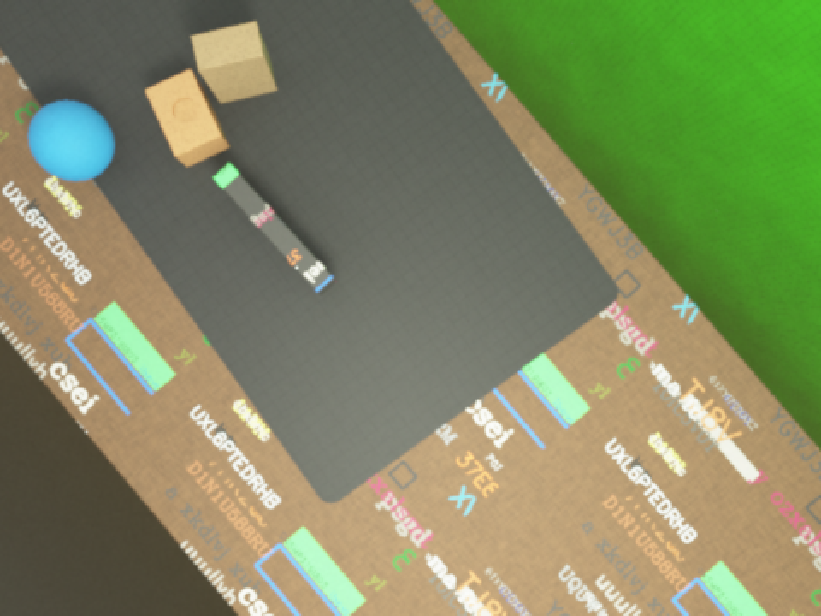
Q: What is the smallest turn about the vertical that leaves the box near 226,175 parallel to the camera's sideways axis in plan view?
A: 48°
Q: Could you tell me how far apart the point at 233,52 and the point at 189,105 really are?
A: 7.8cm
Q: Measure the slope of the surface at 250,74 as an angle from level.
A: 90°
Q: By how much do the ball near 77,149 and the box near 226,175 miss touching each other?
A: 10.6cm
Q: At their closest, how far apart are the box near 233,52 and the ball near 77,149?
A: 10.4cm
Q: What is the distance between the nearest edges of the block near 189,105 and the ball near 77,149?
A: 4.6cm
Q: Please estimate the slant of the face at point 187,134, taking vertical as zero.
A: 90°
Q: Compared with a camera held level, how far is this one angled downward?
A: 86°
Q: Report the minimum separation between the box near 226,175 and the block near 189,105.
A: 3.1cm
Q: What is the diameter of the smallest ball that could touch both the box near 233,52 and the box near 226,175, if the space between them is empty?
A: 7.6cm
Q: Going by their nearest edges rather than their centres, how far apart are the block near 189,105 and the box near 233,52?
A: 1.0cm
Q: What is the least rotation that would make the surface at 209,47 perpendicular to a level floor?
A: 90°
